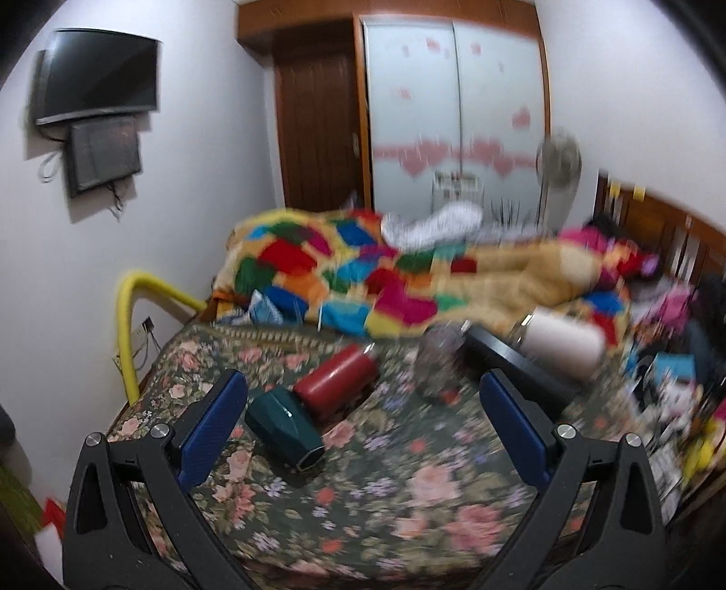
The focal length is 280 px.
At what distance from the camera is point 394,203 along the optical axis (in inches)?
85.04

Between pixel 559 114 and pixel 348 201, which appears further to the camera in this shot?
pixel 348 201

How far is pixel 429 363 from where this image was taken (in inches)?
13.61

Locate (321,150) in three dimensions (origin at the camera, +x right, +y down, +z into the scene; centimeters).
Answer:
(-42.8, -142.3, 252.5)

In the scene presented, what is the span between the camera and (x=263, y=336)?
2.049 ft

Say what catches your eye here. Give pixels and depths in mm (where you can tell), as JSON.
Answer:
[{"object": "multicoloured patchwork quilt", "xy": [354, 268], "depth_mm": 898}, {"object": "red cylindrical bottle", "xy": [336, 381], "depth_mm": 346}, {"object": "clear glass tumbler", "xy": [437, 363]}, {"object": "black cylindrical flask", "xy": [507, 368]}, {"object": "floral-patterned bed cover", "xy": [385, 490], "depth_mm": 252}, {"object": "white cylindrical flask", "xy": [560, 343], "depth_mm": 322}]

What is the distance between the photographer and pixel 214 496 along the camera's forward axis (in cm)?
27.3

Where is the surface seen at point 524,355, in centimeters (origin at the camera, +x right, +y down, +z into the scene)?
(21.7, 8.6, 32.6)

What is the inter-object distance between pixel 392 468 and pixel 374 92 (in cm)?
225.6

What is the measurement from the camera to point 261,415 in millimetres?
279

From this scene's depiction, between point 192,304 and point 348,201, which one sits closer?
point 192,304

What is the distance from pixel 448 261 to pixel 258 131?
238.6 cm

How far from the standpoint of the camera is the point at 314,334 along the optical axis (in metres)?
0.615

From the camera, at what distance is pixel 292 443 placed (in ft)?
0.853

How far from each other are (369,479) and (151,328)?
53.42 inches

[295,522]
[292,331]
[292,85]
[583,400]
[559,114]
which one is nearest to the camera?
[295,522]

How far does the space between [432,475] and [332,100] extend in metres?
2.911

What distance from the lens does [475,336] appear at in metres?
0.373
